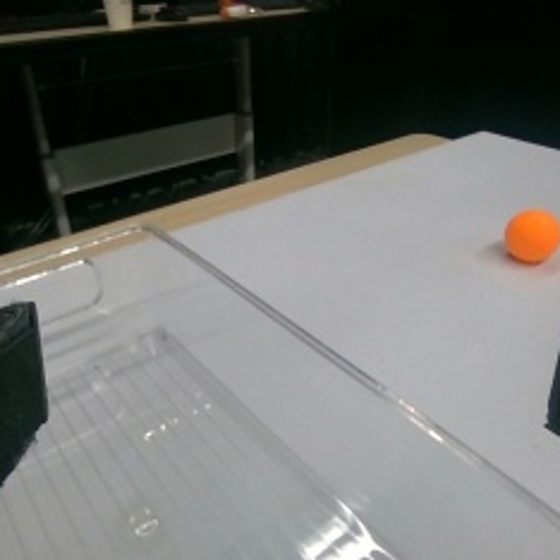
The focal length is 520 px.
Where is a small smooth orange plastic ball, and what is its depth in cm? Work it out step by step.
Pixel: (534, 233)
Endpoints: (533, 209), (533, 262)
Apparent size = 262 − 209 = 53 px
Physical size ≈ 4.1 cm
Depth = focal length × physical size / apparent size = 520 × 4.1 / 53 = 40.2 cm
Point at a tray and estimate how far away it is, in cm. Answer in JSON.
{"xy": [228, 458], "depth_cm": 26.1}
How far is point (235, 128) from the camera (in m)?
1.959
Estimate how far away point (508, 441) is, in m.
0.267
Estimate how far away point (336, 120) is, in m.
1.616
